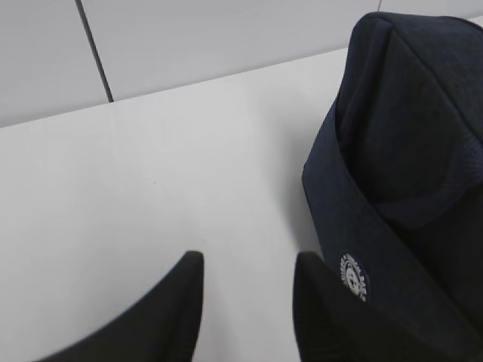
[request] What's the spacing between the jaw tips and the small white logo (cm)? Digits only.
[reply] 15.5
